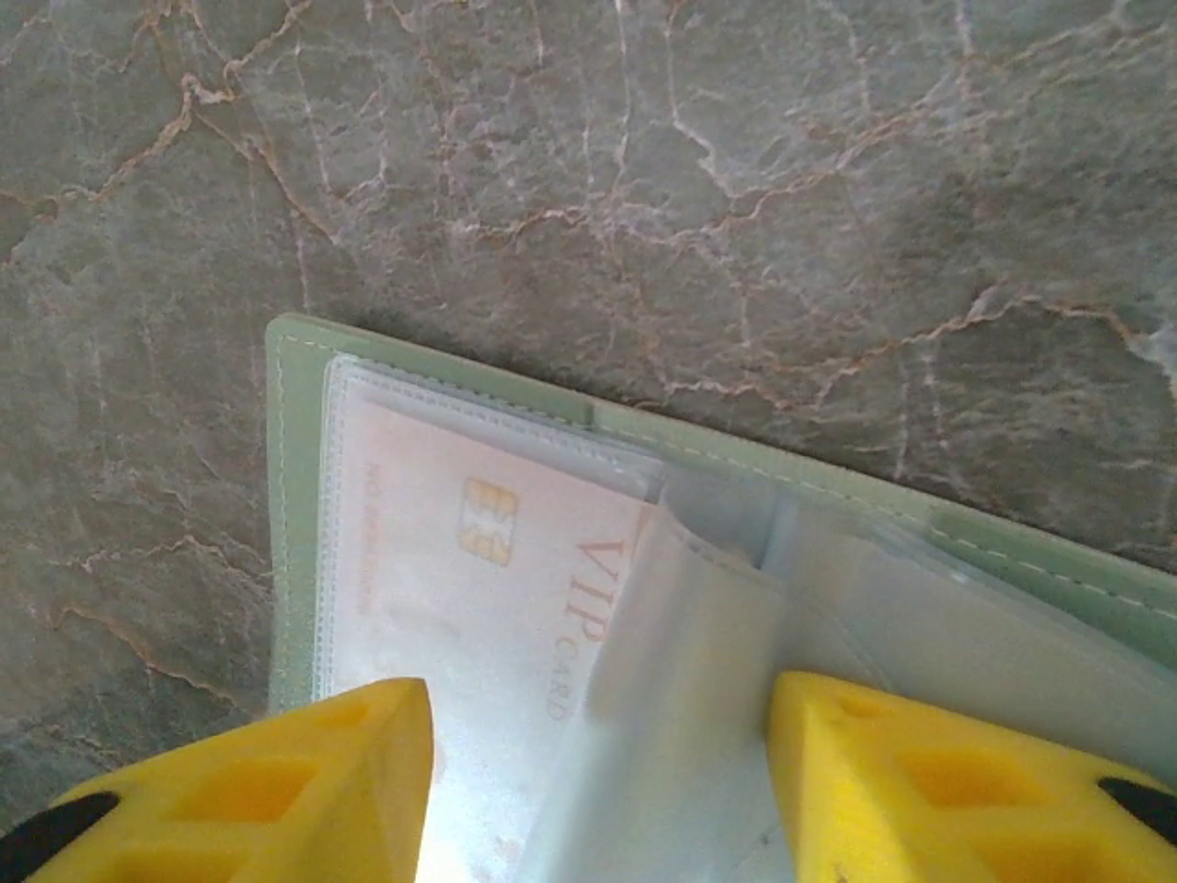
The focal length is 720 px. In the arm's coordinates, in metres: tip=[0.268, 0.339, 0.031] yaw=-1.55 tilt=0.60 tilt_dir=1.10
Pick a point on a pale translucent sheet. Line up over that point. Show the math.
Pale translucent sheet: pixel (690, 665)
Spot straight below the gripper: (613, 692)
Gap right in the picture ~ 0.011 m
Gap up in the picture ~ 0.007 m
Picture right, in the arm's axes = (cos(yaw), sin(yaw)) = (cos(-1.55), sin(-1.55)) = (0.021, -1.000)
Picture up, in the arm's axes = (-sin(yaw), cos(yaw)) = (1.000, 0.021)
Move = gap right * picture right + gap up * picture up = 0.011 * (0.021, -1.000) + 0.007 * (1.000, 0.021) = (0.007, -0.011) m
Goal = tip + move = (0.268, 0.339) + (0.007, -0.011) = (0.275, 0.328) m
Length of the move = sqrt(0.007**2 + (-0.011)**2) = 0.013 m
Lined up to begin with (within 0.02 m)? 0.013 < 0.02, so yes
